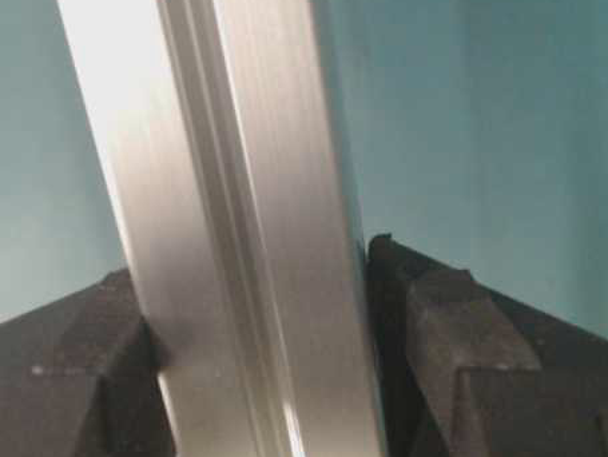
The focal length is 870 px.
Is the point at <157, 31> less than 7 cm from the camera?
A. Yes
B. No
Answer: B
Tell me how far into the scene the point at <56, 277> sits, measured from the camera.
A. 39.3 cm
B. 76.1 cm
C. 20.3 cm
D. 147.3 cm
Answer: A
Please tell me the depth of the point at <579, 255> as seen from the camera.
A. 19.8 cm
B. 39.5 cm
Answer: B
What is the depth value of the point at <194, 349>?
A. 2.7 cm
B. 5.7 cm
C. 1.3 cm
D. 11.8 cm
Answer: D
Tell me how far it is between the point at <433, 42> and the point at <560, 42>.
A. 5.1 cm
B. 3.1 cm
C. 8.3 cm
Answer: A
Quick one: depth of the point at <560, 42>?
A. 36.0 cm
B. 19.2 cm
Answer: A
